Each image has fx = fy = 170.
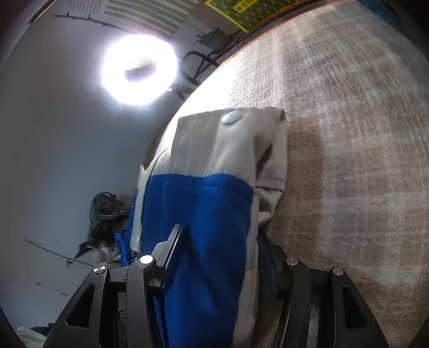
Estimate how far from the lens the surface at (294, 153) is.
12.1 cm
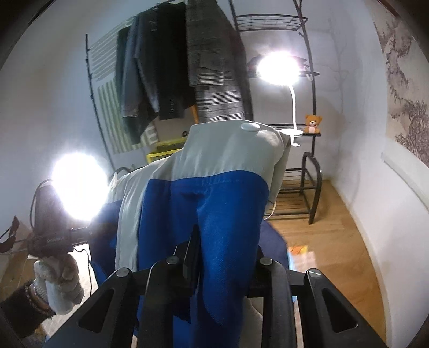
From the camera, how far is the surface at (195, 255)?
8.6 cm
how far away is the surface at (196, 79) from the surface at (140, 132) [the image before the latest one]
198.6 cm
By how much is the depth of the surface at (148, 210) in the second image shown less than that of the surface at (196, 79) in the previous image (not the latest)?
75.8 cm
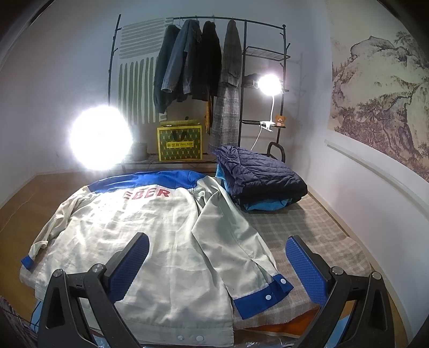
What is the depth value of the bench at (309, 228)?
50.3 cm
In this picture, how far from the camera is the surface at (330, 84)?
91.4 cm
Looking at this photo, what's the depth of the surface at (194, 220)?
49.5 cm
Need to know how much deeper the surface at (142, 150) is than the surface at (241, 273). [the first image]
247.4 cm
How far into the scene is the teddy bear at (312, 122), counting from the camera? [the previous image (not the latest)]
68.6 cm
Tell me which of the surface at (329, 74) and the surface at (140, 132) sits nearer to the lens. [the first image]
the surface at (329, 74)
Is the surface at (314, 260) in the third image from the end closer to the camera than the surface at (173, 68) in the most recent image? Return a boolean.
true
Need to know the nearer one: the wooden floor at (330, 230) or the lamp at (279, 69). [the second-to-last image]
the lamp
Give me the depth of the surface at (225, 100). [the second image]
61.3 cm
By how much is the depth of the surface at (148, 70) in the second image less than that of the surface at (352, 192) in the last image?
32.7 cm
